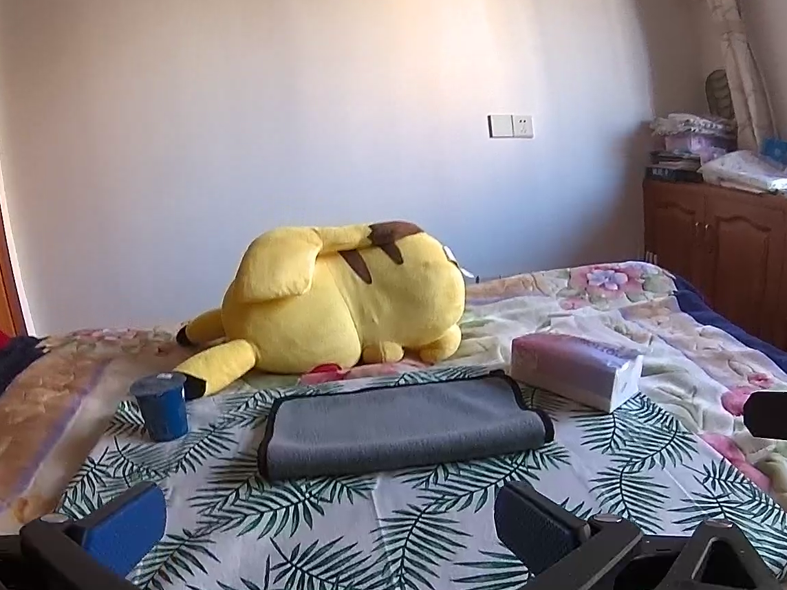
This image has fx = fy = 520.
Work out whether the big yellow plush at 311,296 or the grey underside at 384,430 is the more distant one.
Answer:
the big yellow plush
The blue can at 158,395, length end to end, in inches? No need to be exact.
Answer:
3in
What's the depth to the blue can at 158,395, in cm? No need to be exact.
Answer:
54cm
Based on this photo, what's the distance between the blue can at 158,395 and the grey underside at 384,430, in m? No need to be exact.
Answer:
0.25m
